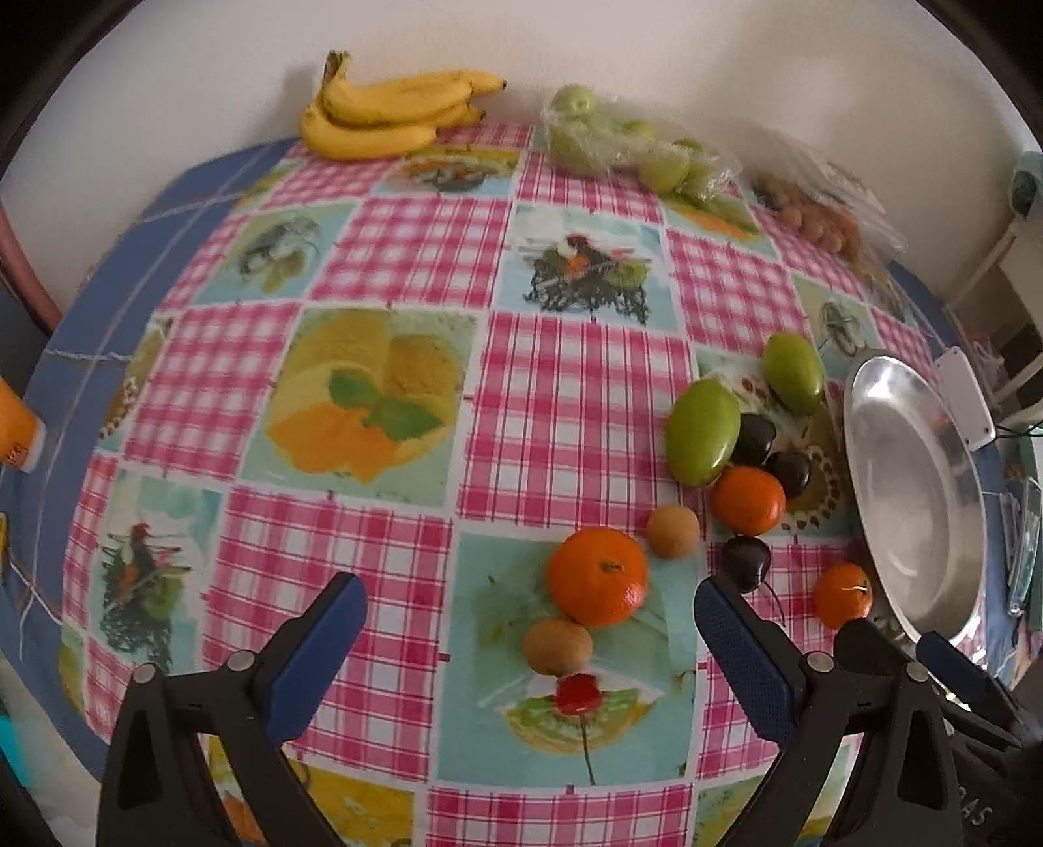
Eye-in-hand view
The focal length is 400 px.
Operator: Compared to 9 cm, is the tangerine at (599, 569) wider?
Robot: No
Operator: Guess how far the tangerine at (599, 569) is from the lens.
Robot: 14.1 cm
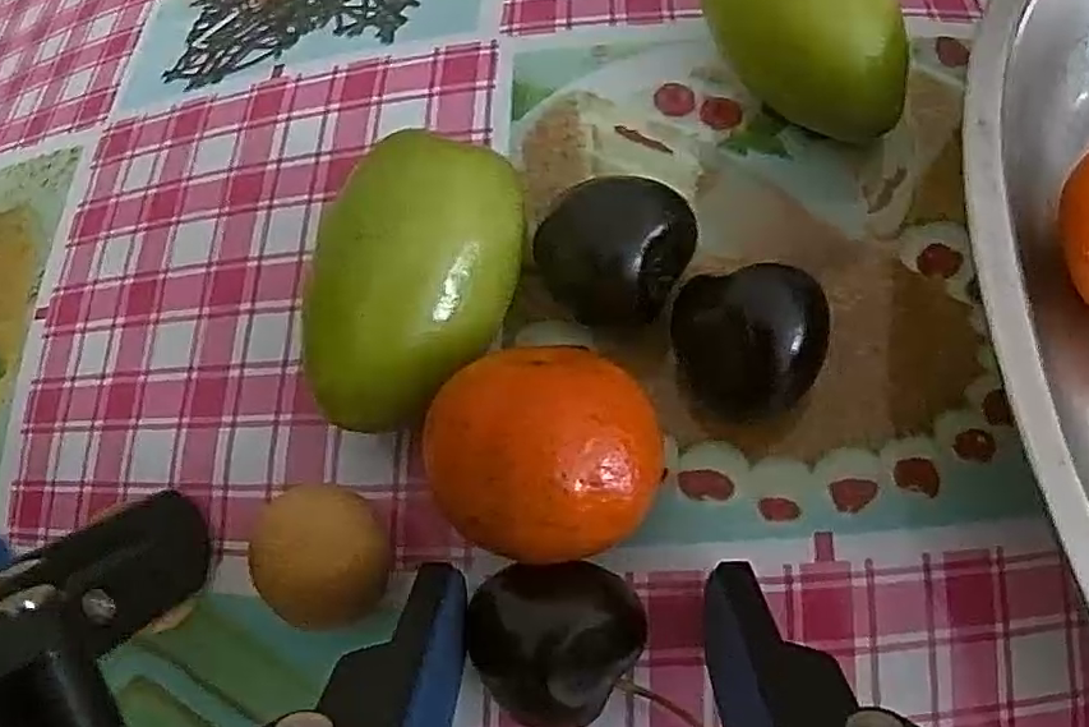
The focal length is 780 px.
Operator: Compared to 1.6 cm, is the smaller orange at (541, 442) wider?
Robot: Yes
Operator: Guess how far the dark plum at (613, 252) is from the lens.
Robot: 13.1 cm
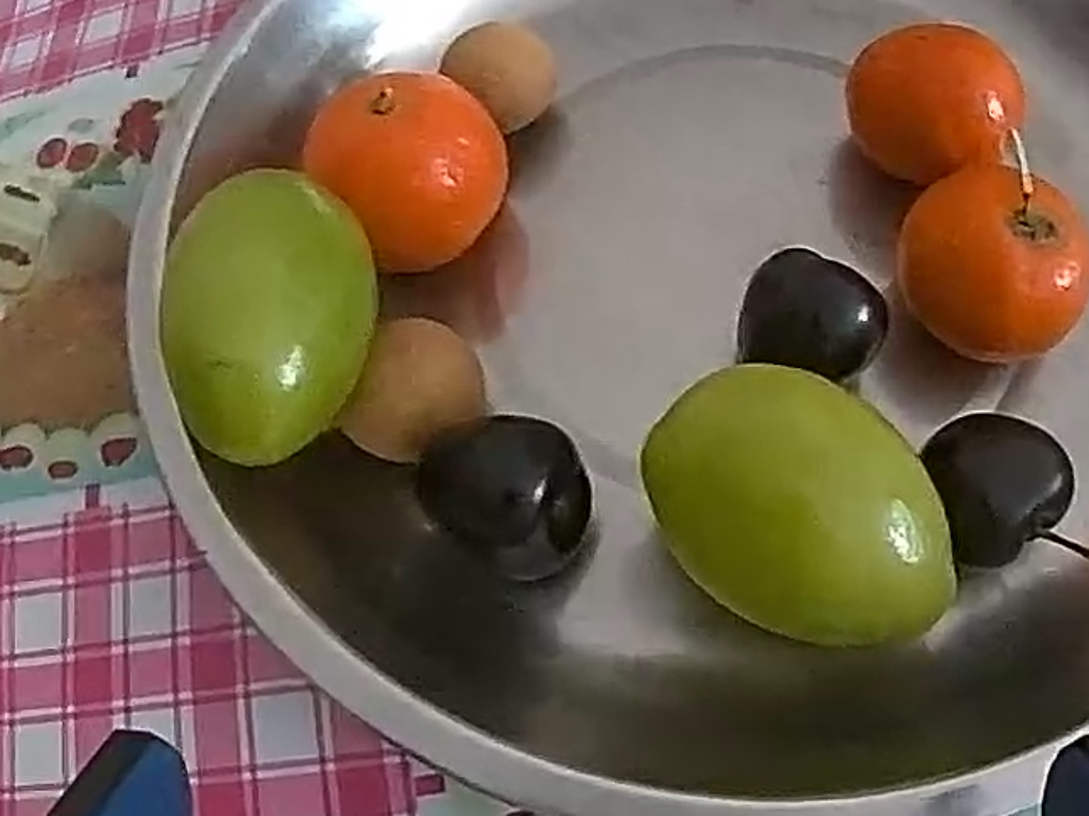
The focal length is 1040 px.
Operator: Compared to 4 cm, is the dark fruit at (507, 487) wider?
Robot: No
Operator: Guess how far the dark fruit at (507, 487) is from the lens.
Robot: 16.1 cm
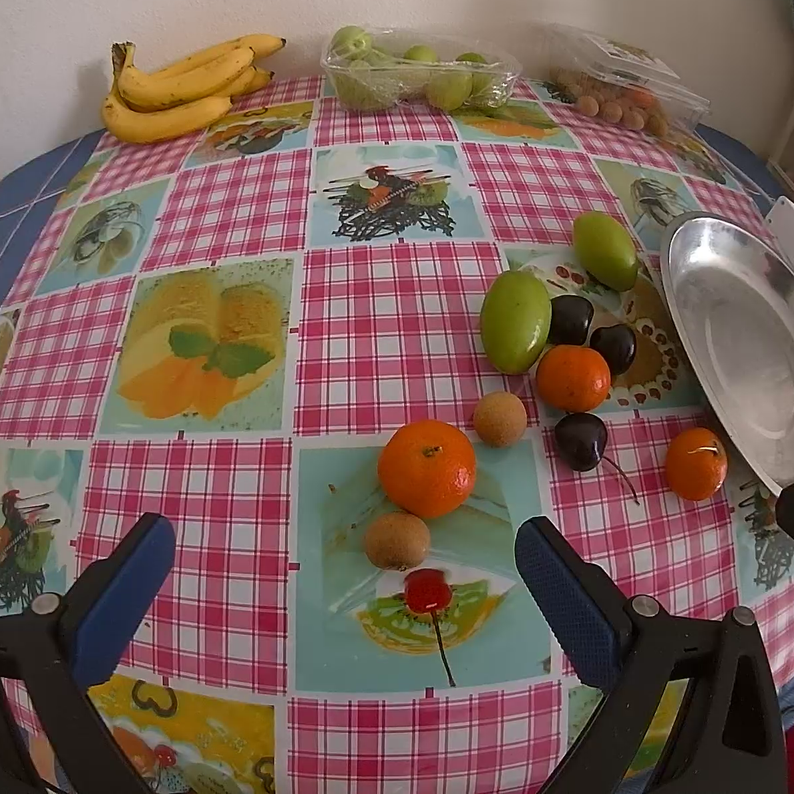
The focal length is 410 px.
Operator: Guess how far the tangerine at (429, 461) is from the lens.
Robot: 15.3 cm
